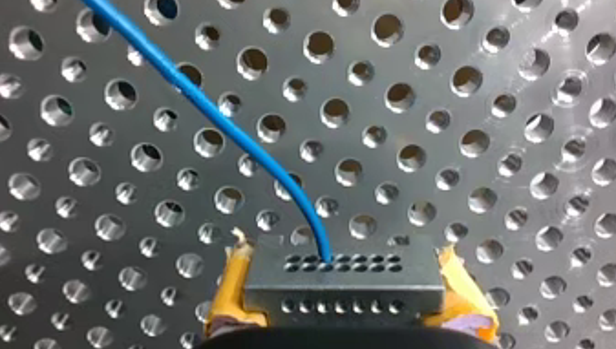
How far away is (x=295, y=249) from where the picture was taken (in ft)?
0.403

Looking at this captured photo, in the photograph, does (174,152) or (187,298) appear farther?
(187,298)

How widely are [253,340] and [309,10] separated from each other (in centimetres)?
10.5

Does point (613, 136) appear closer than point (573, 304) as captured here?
Yes

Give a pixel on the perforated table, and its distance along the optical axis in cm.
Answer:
[534,139], 17.2 cm

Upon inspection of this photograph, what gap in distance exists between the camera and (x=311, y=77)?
0.164 metres

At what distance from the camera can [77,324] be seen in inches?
7.75

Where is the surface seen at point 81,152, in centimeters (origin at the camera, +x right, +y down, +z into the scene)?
(-6.9, -0.7, 17.3)

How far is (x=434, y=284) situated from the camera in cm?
10.9

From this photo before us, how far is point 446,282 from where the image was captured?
117 mm

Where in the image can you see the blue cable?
(185, 84)

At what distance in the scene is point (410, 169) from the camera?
0.176 m

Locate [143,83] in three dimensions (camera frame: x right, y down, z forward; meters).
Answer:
(-0.048, -0.027, 0.165)

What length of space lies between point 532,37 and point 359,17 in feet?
0.168

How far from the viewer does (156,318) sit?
200 mm

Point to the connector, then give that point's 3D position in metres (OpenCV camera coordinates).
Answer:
[344,276], at (0.008, 0.021, 0.112)

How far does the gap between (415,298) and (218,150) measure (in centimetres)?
8.7

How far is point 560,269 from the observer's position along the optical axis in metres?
0.189

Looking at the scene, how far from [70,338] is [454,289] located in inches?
5.80
